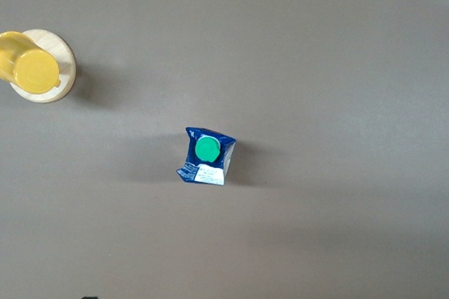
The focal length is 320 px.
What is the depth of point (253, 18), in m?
0.572
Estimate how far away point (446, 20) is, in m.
0.561
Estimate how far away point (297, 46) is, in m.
0.577
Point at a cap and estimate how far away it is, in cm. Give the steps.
Location: (207, 145)
Edge pixels: (207, 136), (207, 161)
Span in pixels = 161 - 136 = 25 px
Real span ≈ 3.3 cm
Depth = focal length * real span / span in pixels = 320 * 3.3 / 25 = 42.2 cm
